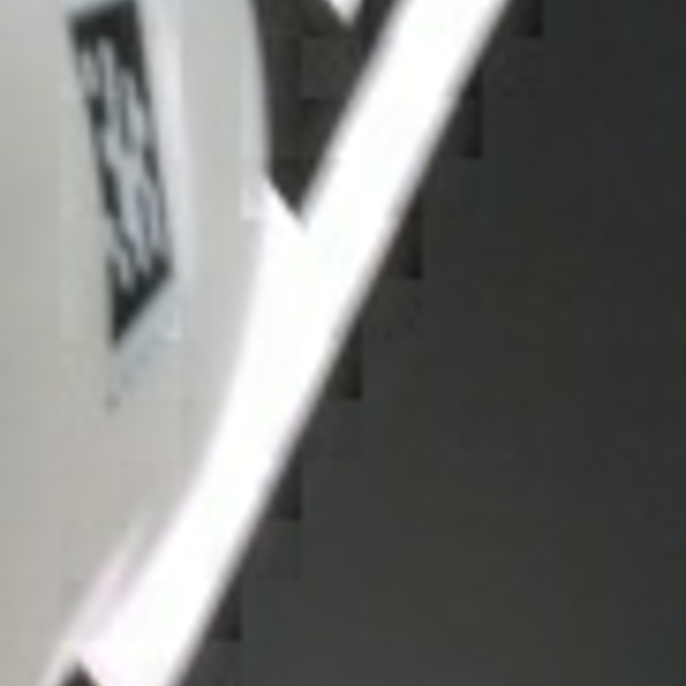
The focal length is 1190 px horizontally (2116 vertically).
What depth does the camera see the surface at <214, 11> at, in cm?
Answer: 16.2
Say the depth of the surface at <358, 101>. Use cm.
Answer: 17.8
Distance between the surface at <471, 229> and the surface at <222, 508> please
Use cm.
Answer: 4.6
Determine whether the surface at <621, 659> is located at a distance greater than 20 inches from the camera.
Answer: no
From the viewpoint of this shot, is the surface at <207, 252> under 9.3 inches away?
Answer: yes
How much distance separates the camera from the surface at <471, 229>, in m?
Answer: 0.179
